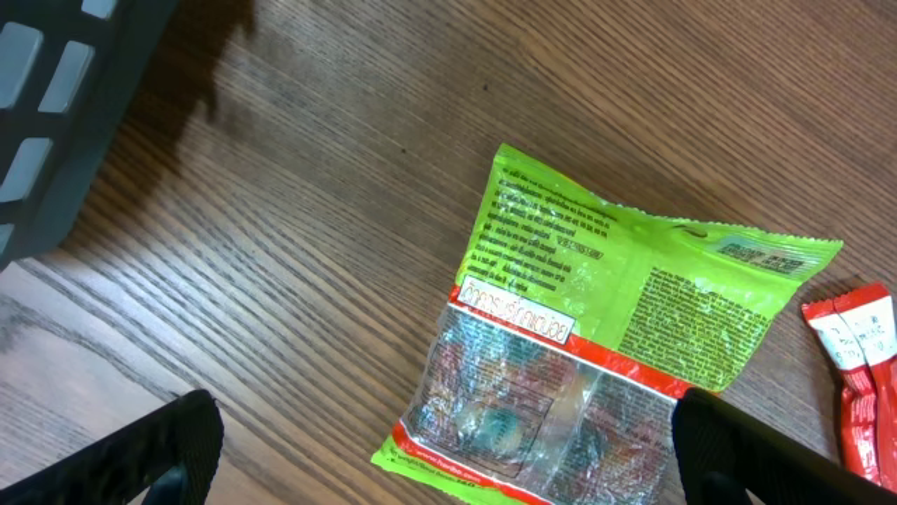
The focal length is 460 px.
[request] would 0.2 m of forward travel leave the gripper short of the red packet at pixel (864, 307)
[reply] no
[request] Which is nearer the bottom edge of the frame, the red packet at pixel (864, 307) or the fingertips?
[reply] the fingertips
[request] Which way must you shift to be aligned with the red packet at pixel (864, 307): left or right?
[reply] right
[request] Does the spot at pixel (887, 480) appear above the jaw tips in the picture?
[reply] no
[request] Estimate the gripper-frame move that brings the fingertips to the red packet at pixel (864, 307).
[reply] 0.187 m to the right, 0.039 m down and 0.101 m forward
